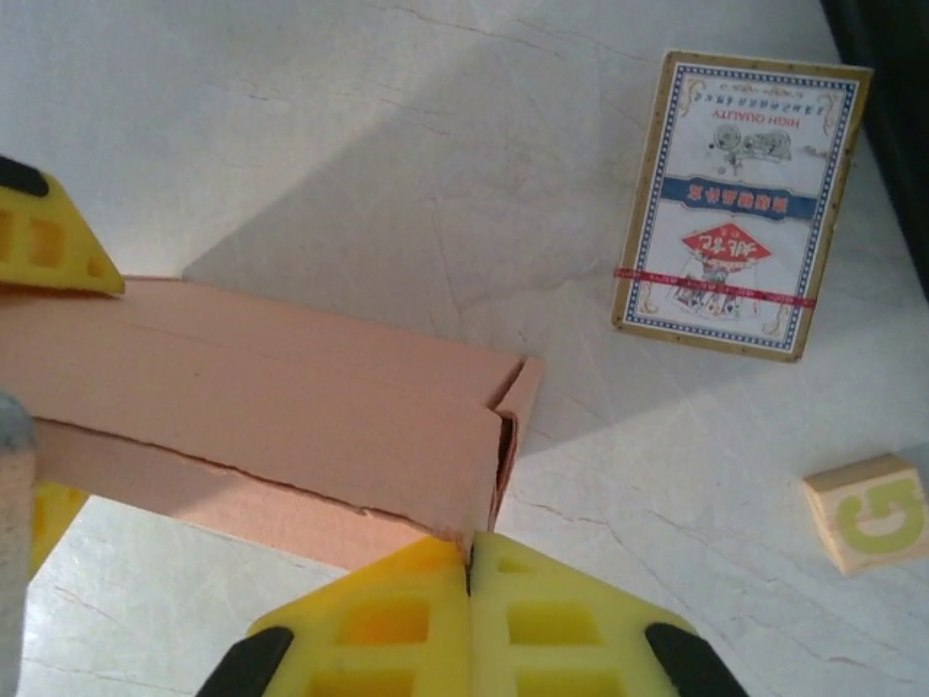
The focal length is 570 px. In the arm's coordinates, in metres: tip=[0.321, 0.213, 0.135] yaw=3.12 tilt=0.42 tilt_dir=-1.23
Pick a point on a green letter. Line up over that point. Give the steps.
Green letter: at (867, 511)
Going straight down, the gripper lands at: (515, 421)
Error right in the image ≈ 0.113 m
Error up in the image ≈ -0.025 m
Image right, in the arm's axes = (cos(yaw), sin(yaw)) = (cos(3.12), sin(3.12)) = (-1.000, 0.022)
Image up, in the arm's axes = (-sin(yaw), cos(yaw)) = (-0.022, -1.000)
Move = error right × image right + error up × image up = 0.113 × (-1.000, 0.022) + (-0.025) × (-0.022, -1.000) = (-0.112, 0.027) m
Goal = tip + move = (0.321, 0.213) + (-0.112, 0.027) = (0.209, 0.240) m
Length of the move = √((-0.112)² + 0.027²) = 0.115 m
Lined up before the move (within 0.02 m)? 0.115 ≥ 0.02, so no
